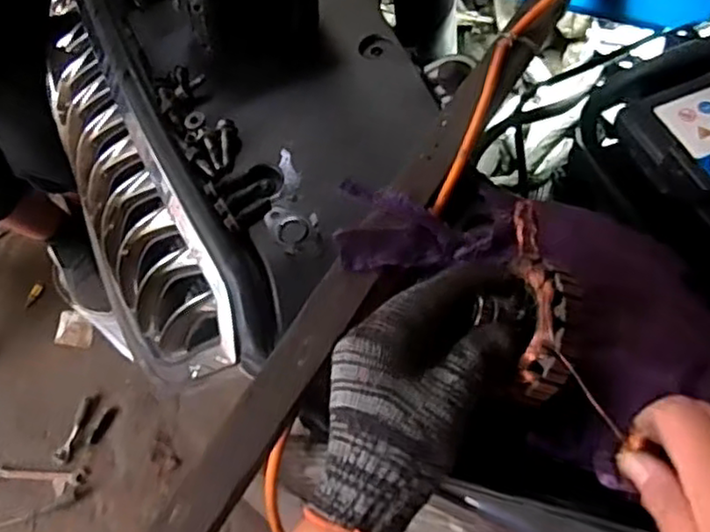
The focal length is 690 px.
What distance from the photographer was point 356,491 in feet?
1.16

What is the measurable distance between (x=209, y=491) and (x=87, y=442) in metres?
1.31

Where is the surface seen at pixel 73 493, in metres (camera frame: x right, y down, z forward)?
(-0.616, 0.487, 1.538)

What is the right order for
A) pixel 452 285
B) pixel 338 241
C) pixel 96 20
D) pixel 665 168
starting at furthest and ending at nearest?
1. pixel 96 20
2. pixel 665 168
3. pixel 338 241
4. pixel 452 285

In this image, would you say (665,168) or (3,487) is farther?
(3,487)

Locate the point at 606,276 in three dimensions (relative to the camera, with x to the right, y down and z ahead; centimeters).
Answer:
(15.3, 0.4, 44.1)

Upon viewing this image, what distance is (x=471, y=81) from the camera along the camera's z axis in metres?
0.54

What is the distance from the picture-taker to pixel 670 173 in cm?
52.0

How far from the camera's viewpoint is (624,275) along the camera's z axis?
44.3 centimetres

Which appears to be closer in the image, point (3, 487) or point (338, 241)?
point (338, 241)

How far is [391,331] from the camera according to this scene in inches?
14.49

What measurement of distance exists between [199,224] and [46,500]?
1.27 meters

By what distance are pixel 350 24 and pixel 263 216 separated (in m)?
0.22

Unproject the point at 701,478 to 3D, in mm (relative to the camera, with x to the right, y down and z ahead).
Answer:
(136, 82, 297)

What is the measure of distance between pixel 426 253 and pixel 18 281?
1608 mm

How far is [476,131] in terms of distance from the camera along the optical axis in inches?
20.07

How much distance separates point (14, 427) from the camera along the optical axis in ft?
5.34

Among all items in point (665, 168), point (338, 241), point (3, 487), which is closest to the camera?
point (338, 241)

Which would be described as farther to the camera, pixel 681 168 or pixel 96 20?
pixel 96 20

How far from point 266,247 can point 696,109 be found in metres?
0.33

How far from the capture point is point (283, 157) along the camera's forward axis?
0.55 meters

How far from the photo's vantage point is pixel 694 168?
19.57 inches

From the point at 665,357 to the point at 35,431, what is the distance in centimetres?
155.8
